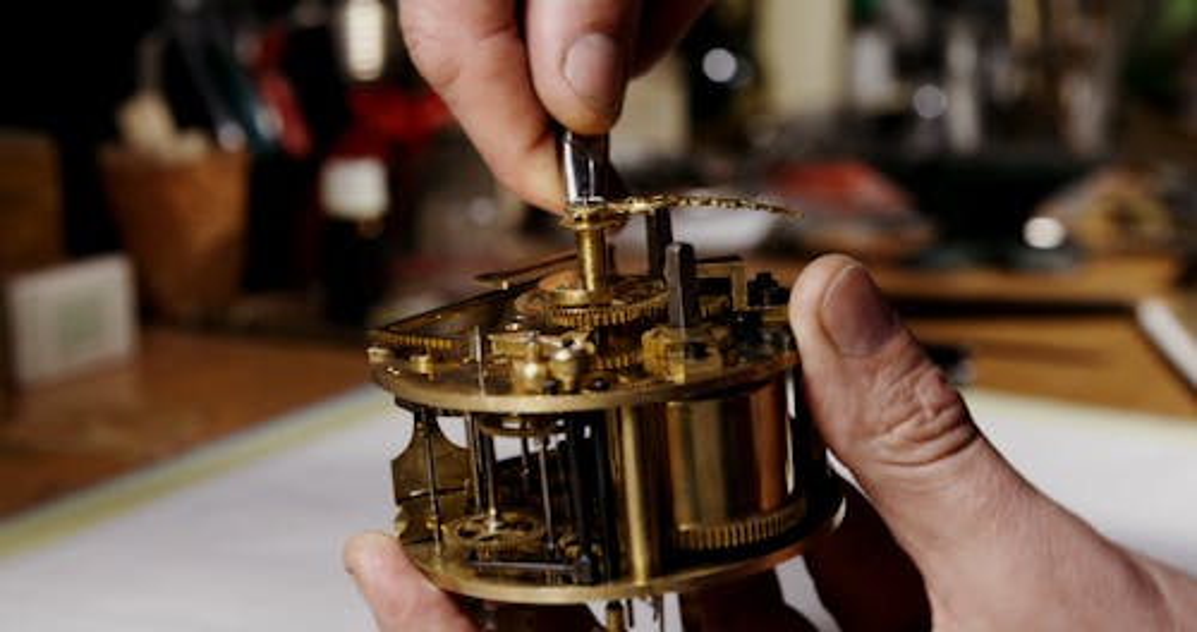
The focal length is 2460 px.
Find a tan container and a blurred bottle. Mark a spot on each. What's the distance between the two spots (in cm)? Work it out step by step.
Tan container: at (180, 228), depth ≈ 146.9 cm
Blurred bottle: at (353, 235), depth ≈ 145.2 cm
Difference in the image plane ≈ 10.5 cm
Depth difference = 146.9 - 145.2 = 1.7 cm
Distance = √(difference in the image plane² + depth difference²) = √(10.5² + 1.7²) = 10.6 cm
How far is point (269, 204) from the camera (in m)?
1.583
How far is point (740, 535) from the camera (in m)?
0.815
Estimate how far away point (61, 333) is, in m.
1.339
